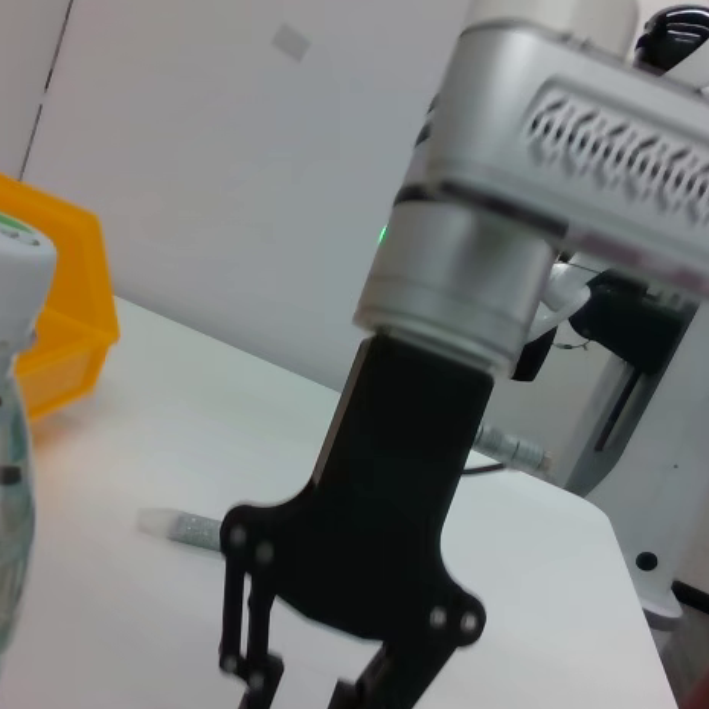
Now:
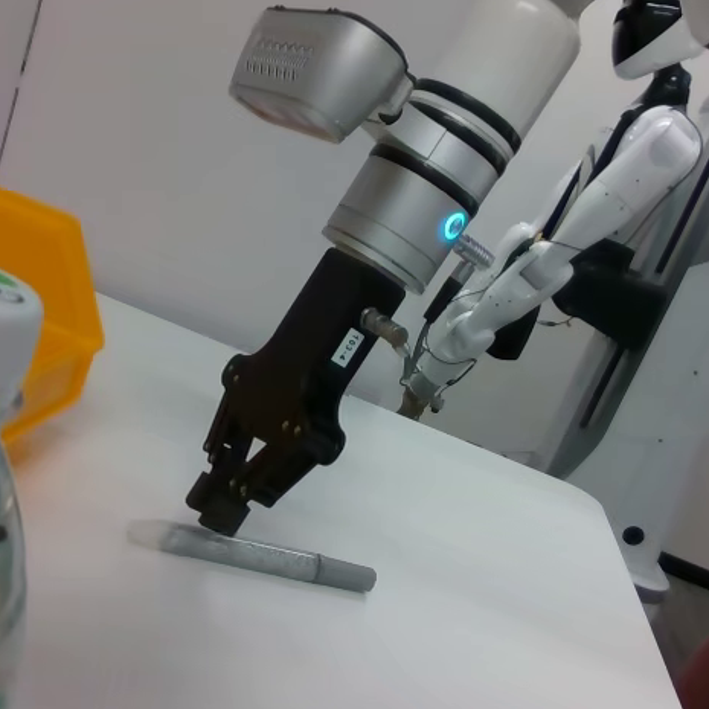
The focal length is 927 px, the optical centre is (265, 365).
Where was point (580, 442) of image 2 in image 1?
[594, 466]
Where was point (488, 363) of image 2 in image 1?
[506, 385]
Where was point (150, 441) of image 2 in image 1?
[161, 435]
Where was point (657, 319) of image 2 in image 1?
[674, 344]
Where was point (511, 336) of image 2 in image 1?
[527, 357]
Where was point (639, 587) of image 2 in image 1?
[649, 612]
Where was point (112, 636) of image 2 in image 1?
[117, 612]
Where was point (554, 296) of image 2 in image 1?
[570, 318]
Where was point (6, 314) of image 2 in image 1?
[22, 253]
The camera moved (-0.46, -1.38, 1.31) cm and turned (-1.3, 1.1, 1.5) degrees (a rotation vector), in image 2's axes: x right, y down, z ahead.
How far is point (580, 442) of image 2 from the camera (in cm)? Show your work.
Same point in image 1: (594, 466)
Lens distortion: small
Corrected for the turn = (594, 466) rotated by (1.3, -1.1, -1.5) degrees = (576, 436)
Shift in y = 436 − 442 = -6 px, too small to triangulate
Estimated depth ≈ 210.6 cm
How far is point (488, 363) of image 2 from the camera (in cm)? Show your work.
Same point in image 1: (506, 385)
Lens distortion: small
Corrected for the turn = (506, 385) rotated by (1.3, -1.1, -1.5) degrees = (487, 358)
Shift in y = 358 − 363 = -5 px, too small to triangulate
Estimated depth ≈ 258.3 cm
